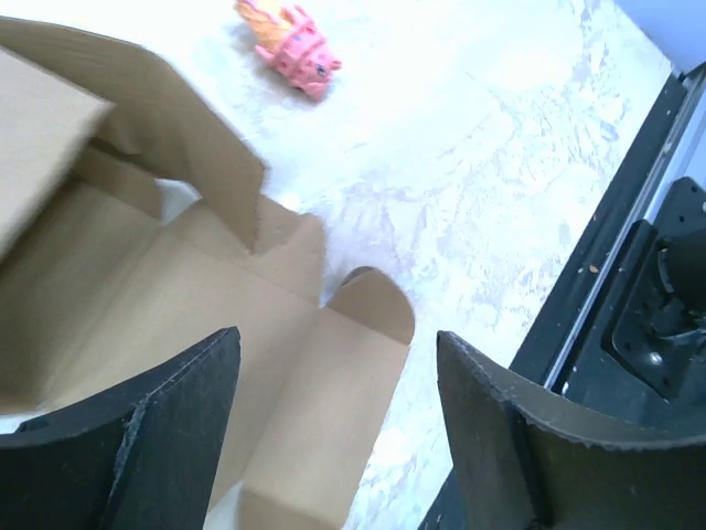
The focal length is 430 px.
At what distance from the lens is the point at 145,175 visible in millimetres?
232

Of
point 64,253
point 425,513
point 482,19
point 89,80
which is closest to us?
point 89,80

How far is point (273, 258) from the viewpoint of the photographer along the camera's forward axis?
0.254 metres

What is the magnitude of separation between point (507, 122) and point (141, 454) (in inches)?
13.63

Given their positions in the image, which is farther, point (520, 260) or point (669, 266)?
point (669, 266)

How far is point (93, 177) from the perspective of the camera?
228 millimetres

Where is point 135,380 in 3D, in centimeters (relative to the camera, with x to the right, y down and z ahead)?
(-5.1, 2.5, 9.7)

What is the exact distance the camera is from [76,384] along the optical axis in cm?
20.5

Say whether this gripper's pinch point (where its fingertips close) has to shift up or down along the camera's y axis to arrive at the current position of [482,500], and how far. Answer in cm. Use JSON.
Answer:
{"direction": "down", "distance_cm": 2.7}

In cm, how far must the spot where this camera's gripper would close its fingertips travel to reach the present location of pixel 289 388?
10.4

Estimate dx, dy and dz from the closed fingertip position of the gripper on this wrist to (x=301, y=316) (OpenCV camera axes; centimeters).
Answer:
(-2.6, 0.3, 10.2)

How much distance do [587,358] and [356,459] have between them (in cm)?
18.3

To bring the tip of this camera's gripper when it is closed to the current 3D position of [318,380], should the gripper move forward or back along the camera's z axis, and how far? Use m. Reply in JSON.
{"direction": "forward", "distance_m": 0.096}

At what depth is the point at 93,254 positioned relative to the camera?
0.222 meters

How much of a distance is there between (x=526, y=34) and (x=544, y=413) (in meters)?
0.400

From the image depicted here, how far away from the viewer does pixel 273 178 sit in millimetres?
266

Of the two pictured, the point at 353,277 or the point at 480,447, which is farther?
the point at 353,277

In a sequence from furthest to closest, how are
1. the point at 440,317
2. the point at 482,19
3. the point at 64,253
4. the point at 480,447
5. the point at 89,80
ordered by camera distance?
the point at 482,19, the point at 440,317, the point at 64,253, the point at 89,80, the point at 480,447

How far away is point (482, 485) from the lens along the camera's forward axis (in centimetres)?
9.6

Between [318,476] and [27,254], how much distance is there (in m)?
0.188

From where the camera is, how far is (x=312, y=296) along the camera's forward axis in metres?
0.256

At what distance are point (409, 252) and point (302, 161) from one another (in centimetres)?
9.1

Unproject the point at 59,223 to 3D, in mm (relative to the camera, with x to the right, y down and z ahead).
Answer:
(-156, -23, 220)

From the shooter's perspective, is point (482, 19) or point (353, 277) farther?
point (482, 19)

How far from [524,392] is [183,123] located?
160 mm

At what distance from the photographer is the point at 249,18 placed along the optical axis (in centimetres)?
26.0

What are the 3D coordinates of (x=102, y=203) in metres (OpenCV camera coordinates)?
(-0.139, -0.035, 0.230)
